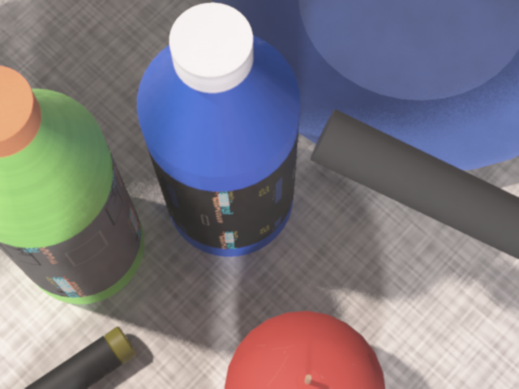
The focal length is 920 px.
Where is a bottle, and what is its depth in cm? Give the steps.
Pixel: (221, 131)
Endpoints: (142, 130), (298, 130)
Apparent size = 298 - 142 = 156 px
Physical size ≈ 6.3 cm
Depth = focal length × physical size / apparent size = 920 × 6.3 / 156 = 37.2 cm
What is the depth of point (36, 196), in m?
0.35
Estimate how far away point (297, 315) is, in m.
0.42
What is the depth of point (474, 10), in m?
0.52
